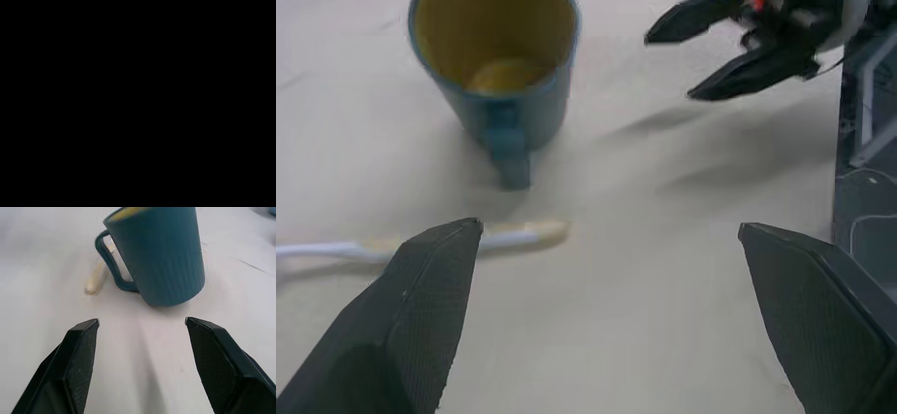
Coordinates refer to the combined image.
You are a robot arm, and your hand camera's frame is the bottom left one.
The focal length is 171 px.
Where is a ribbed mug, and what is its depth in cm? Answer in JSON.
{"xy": [159, 254], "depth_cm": 13.7}
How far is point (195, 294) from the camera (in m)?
0.167
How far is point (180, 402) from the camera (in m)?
0.132
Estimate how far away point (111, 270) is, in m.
0.202
